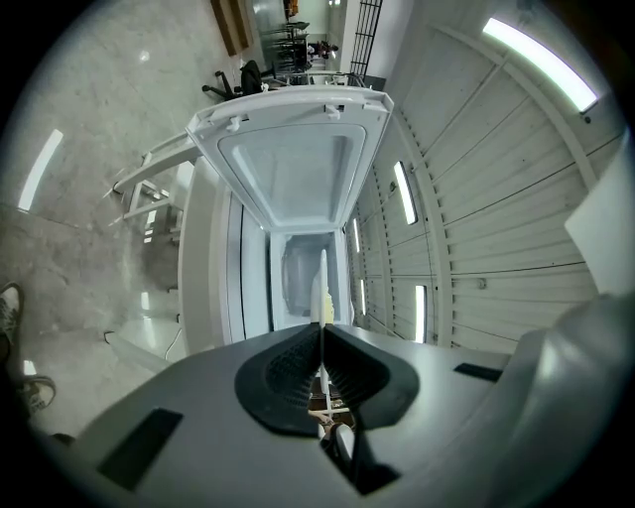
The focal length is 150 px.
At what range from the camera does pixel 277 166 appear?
0.676ft

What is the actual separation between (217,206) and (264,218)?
11.9 centimetres

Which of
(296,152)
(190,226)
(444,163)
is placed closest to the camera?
(296,152)

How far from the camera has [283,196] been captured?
0.29 m

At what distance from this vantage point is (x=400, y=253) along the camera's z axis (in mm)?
3059

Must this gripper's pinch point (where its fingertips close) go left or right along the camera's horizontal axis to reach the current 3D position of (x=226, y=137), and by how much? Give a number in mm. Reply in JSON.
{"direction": "left", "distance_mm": 121}

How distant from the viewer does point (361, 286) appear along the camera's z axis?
4.77 metres

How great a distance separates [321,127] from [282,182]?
0.402 ft

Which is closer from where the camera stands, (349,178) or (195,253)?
(349,178)

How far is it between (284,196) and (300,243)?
0.22 m

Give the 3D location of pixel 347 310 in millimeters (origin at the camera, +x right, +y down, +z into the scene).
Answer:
(85, 170, 417)

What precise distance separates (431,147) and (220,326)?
3.04 metres

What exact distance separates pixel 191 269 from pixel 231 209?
25.5cm

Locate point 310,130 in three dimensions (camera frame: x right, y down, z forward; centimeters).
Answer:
(-1.0, -14.5, 14.9)

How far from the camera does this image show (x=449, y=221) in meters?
1.68

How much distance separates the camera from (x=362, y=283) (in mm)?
4771

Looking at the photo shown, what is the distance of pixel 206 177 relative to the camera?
1.468 ft

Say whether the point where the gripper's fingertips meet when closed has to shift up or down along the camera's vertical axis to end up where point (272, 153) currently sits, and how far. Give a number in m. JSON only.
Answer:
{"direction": "up", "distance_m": 0.190}

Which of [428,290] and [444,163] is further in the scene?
[428,290]

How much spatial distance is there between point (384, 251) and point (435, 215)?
74.59 inches

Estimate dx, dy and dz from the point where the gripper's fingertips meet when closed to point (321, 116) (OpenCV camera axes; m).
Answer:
(-0.004, -0.202, 0.021)

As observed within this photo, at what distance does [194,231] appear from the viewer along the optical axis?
39.7 centimetres

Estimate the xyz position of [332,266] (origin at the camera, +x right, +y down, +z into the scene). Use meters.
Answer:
(0.043, 0.043, 0.445)

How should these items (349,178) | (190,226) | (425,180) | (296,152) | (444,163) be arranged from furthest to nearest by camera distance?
1. (425,180)
2. (444,163)
3. (190,226)
4. (349,178)
5. (296,152)

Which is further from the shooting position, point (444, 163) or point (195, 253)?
point (444, 163)

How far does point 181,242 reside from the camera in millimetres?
344

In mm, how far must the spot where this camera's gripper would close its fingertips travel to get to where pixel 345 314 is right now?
334
